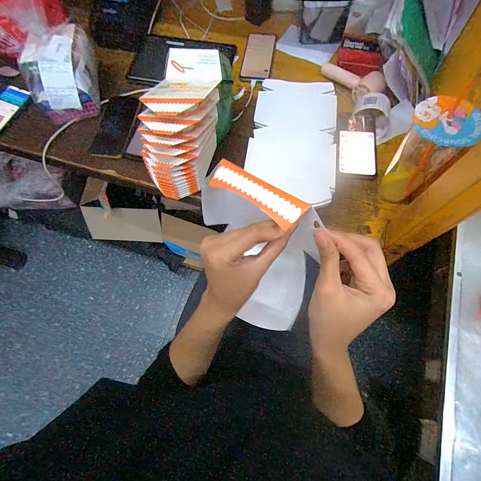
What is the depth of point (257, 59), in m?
0.669
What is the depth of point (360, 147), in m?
0.556
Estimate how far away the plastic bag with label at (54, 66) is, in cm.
60.3
